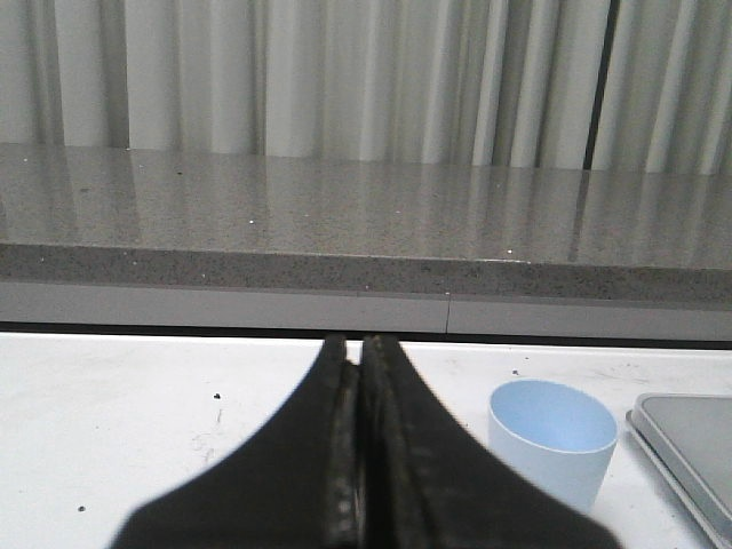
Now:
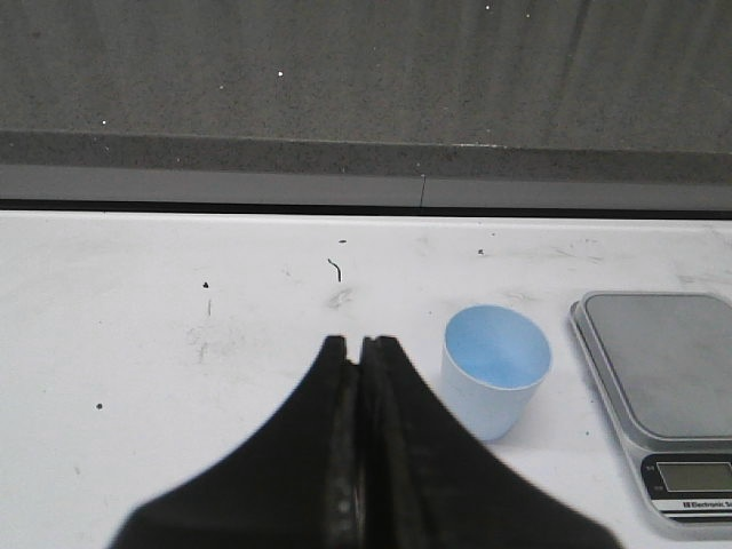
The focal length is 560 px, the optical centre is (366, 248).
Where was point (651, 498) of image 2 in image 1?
out of view
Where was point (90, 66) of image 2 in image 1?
[130, 208]
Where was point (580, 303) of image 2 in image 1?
[635, 407]
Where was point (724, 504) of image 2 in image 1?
out of view
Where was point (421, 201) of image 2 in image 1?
[446, 327]
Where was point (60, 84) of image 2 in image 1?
[99, 217]
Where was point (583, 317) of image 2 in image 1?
[642, 417]
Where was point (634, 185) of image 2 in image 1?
[666, 309]
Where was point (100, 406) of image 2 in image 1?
[82, 509]
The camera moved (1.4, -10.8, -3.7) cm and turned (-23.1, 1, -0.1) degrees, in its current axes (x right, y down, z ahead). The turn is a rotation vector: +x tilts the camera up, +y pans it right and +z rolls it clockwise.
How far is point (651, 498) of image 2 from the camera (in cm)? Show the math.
Same point in image 1: out of view, so can't triangulate
Estimated depth ≈ 37.6 cm
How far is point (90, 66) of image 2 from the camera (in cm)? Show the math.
Same point in image 1: (130, 208)
Lens distortion: small
Without the rotation = (130, 208) rotated by (23.1, -1, 0.1) degrees = (89, -42)
Shift in y = -42 - 66 = -108 px
Pixels from centre = -42 - 248 = -290 px
Depth = (focal length · move down - pixels from centre · move ahead) / shift = (560 · (-10.8) - (-290) · (-3.7)) / (-108) = (-6048 - 1073) / (-108) = -7121 / (-108) = 65.9 cm
